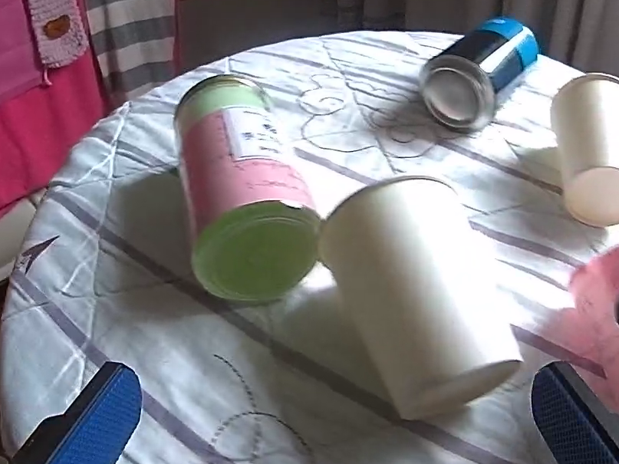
[request] In which direction, right or left, would the white paper cup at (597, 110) travel across the frame if it were brought toward the middle?
[reply] left
[request] If the arm on the image's left takes whichever of the two is further left, which does it take, the tall pink-and-green jar or the white paper cup?
[reply] the tall pink-and-green jar
[request] Treated as a south-up map, would the white paper cup lie to the north of the tall pink-and-green jar?
[reply] no
